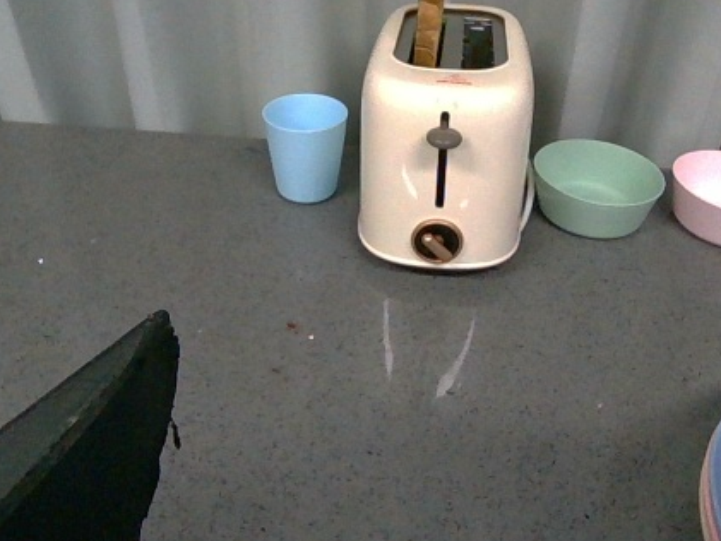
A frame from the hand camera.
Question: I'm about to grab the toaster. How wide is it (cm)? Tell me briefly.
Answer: Approximately 12.3cm.

